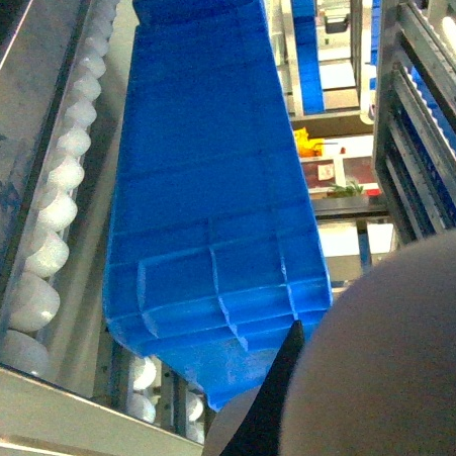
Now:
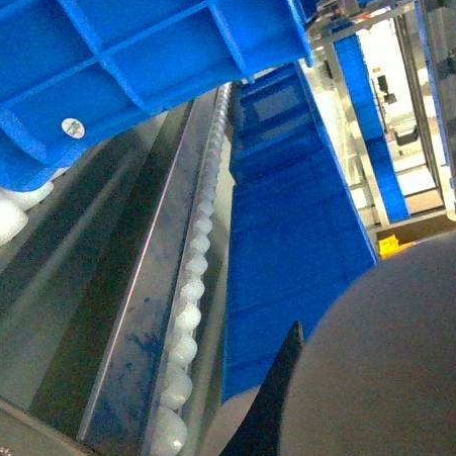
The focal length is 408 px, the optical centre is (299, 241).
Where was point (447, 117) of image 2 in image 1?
[387, 5]
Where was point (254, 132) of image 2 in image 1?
out of view
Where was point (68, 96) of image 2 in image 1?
out of view
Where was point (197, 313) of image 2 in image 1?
[79, 171]
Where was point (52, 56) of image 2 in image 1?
out of view
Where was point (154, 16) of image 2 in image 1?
out of view
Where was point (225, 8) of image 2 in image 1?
out of view
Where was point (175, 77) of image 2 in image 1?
out of view
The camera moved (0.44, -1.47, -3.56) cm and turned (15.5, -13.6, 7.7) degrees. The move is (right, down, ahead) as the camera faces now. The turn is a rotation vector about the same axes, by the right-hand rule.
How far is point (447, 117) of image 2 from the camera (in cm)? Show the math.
In image 1: (387, 5)
Lens distortion: small
With the camera's turn undone = (387, 5) rotated by (-15.5, 13.6, -7.7) degrees = (454, 109)
Shift in y = 109 - 117 = -8 px, too small to triangulate
Depth ≈ 107.3 cm
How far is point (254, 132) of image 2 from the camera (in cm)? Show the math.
In image 1: out of view, so can't triangulate
Depth ≈ 76.1 cm
